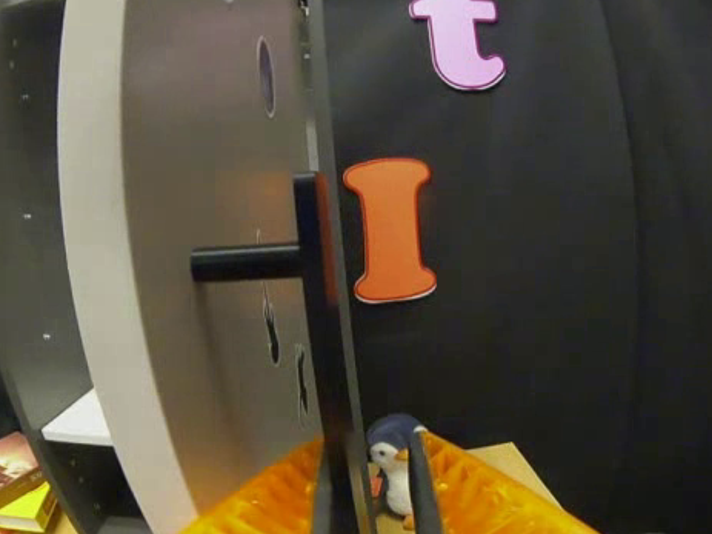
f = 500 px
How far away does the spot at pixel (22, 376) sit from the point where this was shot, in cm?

roughly 42.8 cm

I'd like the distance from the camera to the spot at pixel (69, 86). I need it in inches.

roughly 3.7 in

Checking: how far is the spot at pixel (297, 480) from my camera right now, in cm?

roughly 12.2 cm

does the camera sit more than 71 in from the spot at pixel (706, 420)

no

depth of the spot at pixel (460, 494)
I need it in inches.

roughly 4.3 in

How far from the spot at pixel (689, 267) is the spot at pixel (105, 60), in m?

roughly 0.924 m

